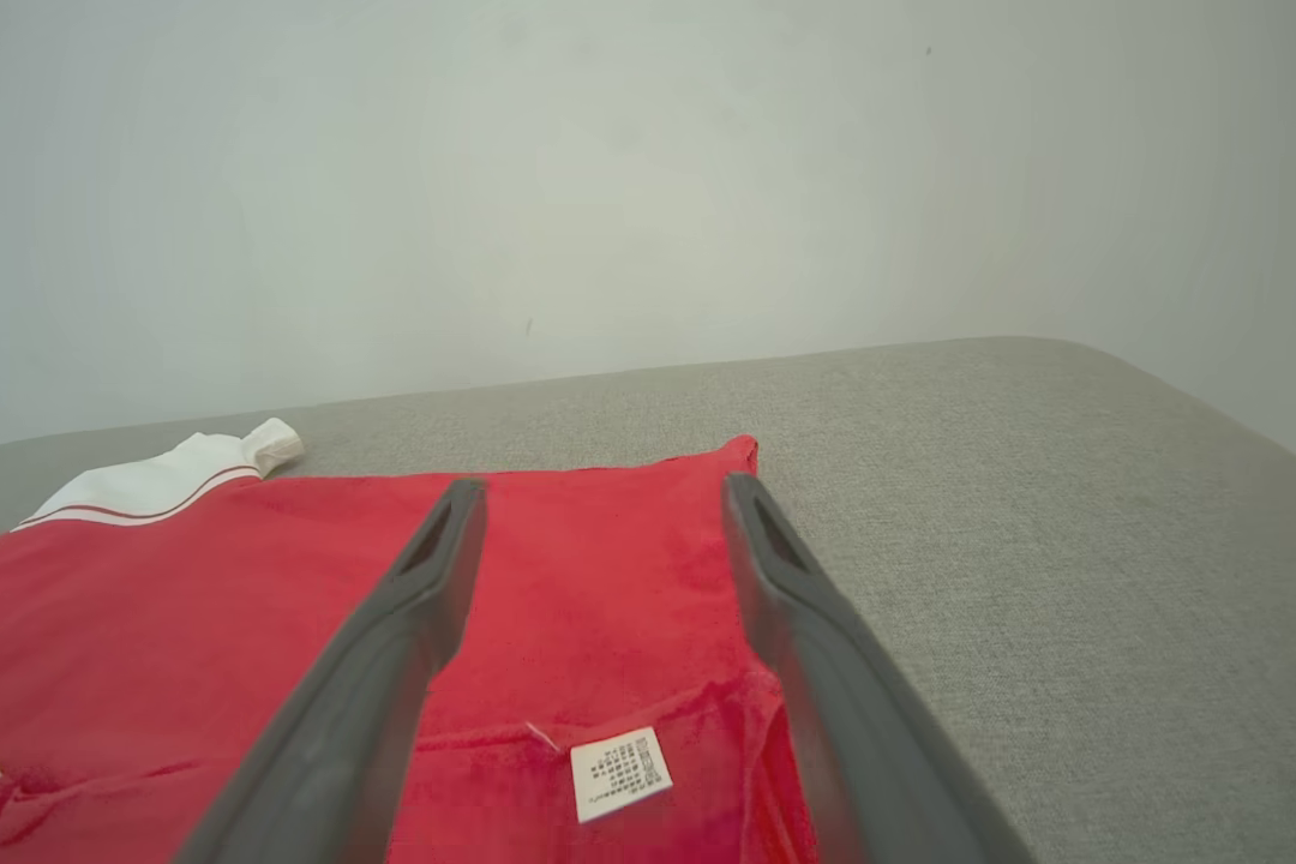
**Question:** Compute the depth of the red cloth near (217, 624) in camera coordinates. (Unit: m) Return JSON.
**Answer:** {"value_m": 0.239}

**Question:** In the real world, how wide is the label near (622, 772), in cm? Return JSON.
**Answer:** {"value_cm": 2.7}

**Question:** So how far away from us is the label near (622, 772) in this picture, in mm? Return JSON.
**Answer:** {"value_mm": 166}

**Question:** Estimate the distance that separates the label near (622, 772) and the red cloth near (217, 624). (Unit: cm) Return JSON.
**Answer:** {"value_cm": 18.7}

